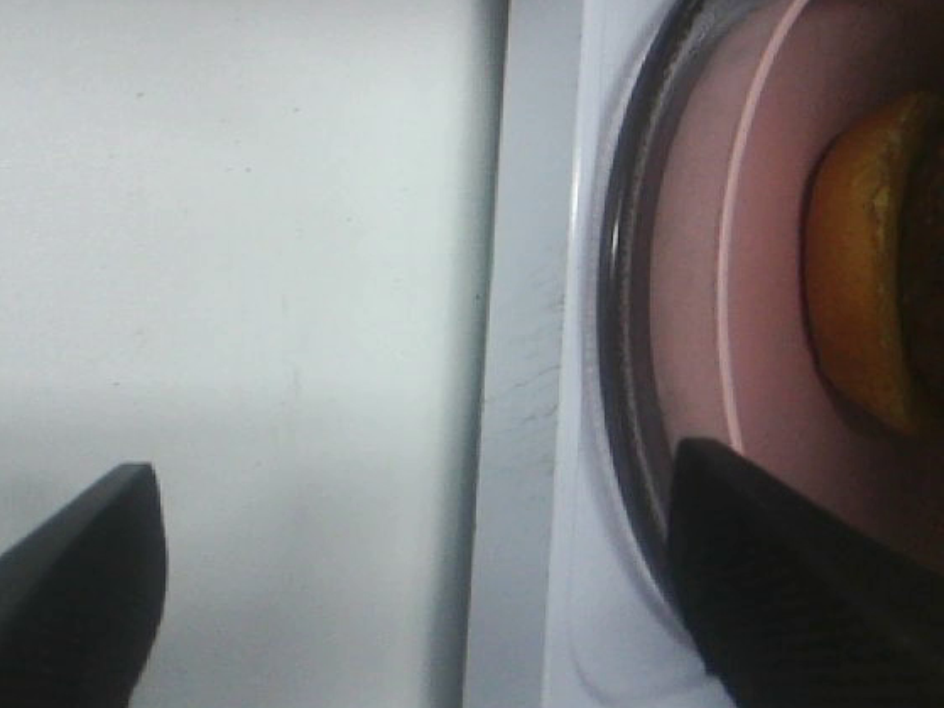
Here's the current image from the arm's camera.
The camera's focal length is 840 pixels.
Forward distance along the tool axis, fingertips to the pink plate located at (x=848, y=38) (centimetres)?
17.5 centimetres
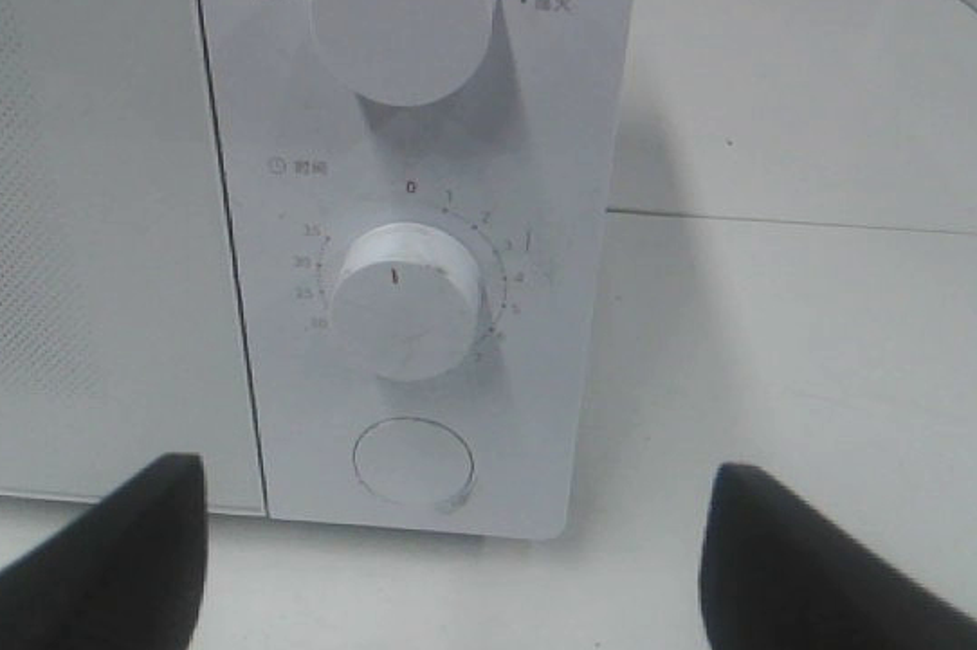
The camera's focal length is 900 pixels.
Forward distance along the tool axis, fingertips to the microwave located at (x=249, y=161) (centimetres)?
11.1 centimetres
